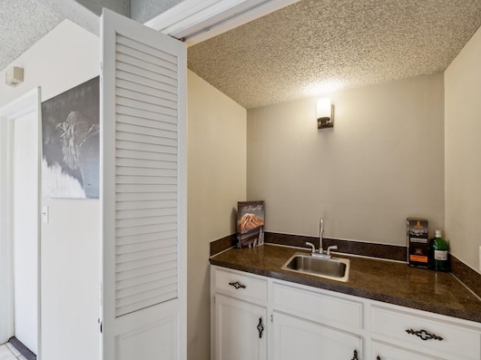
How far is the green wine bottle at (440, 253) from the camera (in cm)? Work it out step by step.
Opposite edges: (439, 229), (440, 271)
True size ≈ 26.5 cm
Apparent size = √((440 - 439)² + (271 - 229)²) = 42 px
Focal length ≈ 210 px
Depth = focal length × true size / apparent size = 210 × 26.5 / 42 = 132.5 cm
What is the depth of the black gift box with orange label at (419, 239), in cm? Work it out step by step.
Opposite edges: (418, 218), (417, 267)
True size ≈ 34.1 cm
Apparent size = √((418 - 417)² + (267 - 218)²) = 49 px
Depth = focal length × true size / apparent size = 210 × 34.1 / 49 = 146.1 cm
